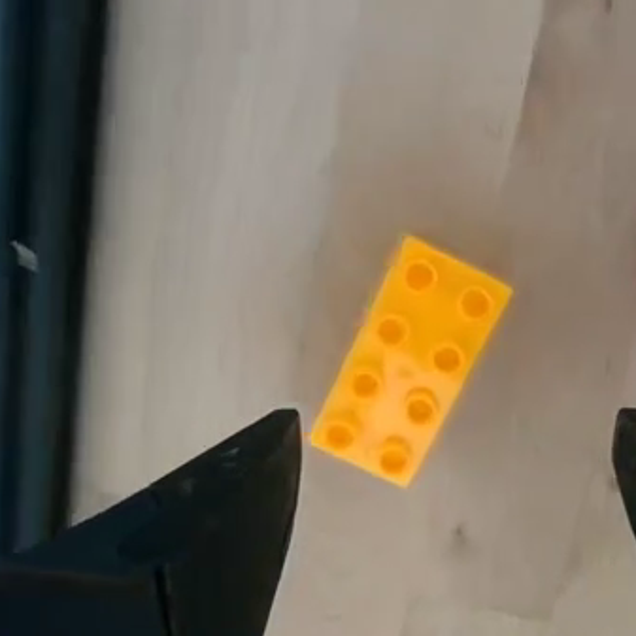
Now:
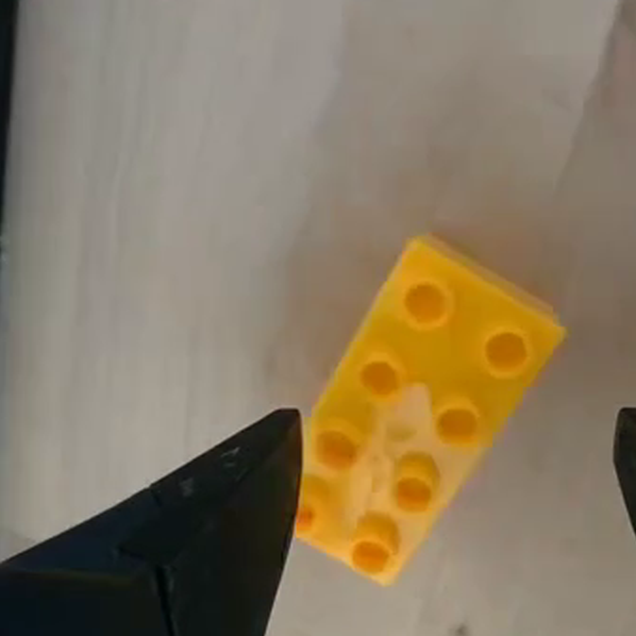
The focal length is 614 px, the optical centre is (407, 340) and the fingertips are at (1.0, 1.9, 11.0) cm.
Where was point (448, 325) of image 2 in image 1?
[435, 289]
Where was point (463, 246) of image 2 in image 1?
[437, 240]
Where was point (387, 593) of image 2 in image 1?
[405, 496]
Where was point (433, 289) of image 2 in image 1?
[423, 267]
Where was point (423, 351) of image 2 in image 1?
[420, 309]
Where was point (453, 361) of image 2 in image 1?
[440, 314]
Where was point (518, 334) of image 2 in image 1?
[482, 292]
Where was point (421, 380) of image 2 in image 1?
[419, 330]
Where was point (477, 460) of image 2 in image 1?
[463, 385]
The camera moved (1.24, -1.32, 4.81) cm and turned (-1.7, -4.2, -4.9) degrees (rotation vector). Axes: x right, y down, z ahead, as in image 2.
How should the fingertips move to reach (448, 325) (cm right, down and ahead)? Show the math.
Match in image 1: (435, 289)
Lens distortion: small
Corrected for the turn = (435, 289) rotated by (1.7, 4.2, 4.9) degrees = (486, 275)
Shift in y = 275 − 325 = -50 px
Pixels from centre = 275 − 340 = -65 px
Depth = (focal length × move down − pixels from centre × move ahead) / shift = (614 × (-1.32) − (-65) × 4.81) / (-50) = (-810.48 − (-312.65)) / (-50) = -497.83 / (-50) = 10.0 cm
Right of the camera = (x − centre x) × depth / focal length = (448 − 407) × 10.0 / 614 = 0.7 cm
Down from the camera = (y − centre y) × depth / focal length = (325 − 340) × 10.0 / 614 = -0.2 cm
From the fingertips = (right, down, depth) − fingertips = (0.7, -0.2, 10.0) − (1.0, 1.9, 11.0) = (-0.3, -2.1, -1.0) cm
Is that point where the fingertips would close? no
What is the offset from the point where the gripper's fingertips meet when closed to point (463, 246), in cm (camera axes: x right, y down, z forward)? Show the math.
Match in image 1: (437, 240)
Lens distortion: small
Corrected for the turn = (437, 240) rotated by (1.7, 4.2, 4.9) degrees = (492, 225)
Shift in x = 492 − 463 = 29 px
Pixels from centre = 492 − 407 = 85 px
Depth = (focal length × move right − pixels from centre × move ahead) / shift = (614 × 1.24 − 85 × 4.81) / 29 = (761.36 − 408.85) / 29 = 352.51 / 29 = 12.2 cm
Right of the camera = (x − centre x) × depth / focal length = (463 − 407) × 12.2 / 614 = 1.1 cm
Down from the camera = (y − centre y) × depth / focal length = (246 − 340) × 12.2 / 614 = -1.9 cm
From the fingertips = (right, down, depth) − fingertips = (1.1, -1.9, 12.2) − (1.0, 1.9, 11.0) = (0.1, -3.8, 1.2) cm
Is that point where the fingertips would close? no
